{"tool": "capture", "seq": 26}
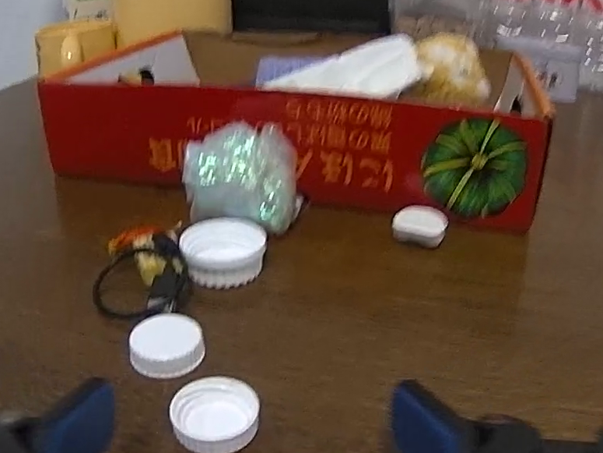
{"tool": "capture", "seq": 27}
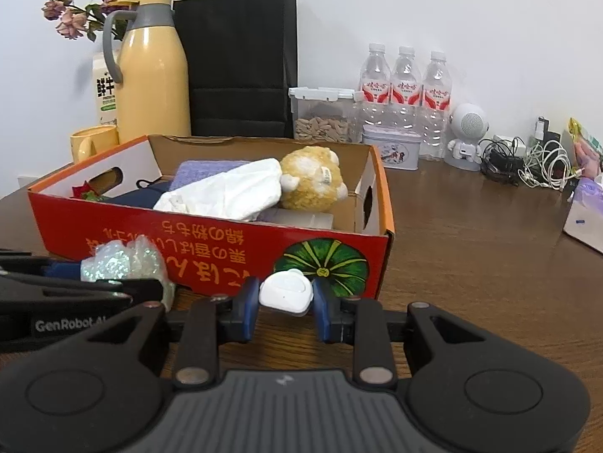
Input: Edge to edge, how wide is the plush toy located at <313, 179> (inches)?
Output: 2
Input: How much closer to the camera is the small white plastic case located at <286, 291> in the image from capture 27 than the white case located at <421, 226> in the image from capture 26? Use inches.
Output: 6
